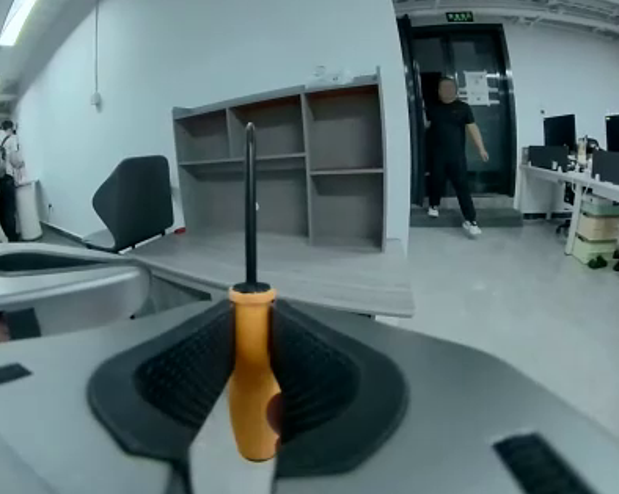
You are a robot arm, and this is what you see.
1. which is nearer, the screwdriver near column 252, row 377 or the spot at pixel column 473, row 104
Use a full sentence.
Of the screwdriver near column 252, row 377 and the spot at pixel column 473, row 104, the camera is closer to the screwdriver near column 252, row 377.
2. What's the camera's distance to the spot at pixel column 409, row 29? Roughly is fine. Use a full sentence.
In camera coordinates, the spot at pixel column 409, row 29 has a depth of 2311 mm.
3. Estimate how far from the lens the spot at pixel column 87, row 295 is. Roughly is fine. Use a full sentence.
Seen from the camera, the spot at pixel column 87, row 295 lies at a depth of 78 mm.
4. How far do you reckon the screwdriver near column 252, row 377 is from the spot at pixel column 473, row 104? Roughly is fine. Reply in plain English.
Straight-line distance, the screwdriver near column 252, row 377 to the spot at pixel column 473, row 104: 3947 mm.
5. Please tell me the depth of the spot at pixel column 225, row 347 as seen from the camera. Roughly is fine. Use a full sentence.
The camera sees the spot at pixel column 225, row 347 at a depth of 107 mm.
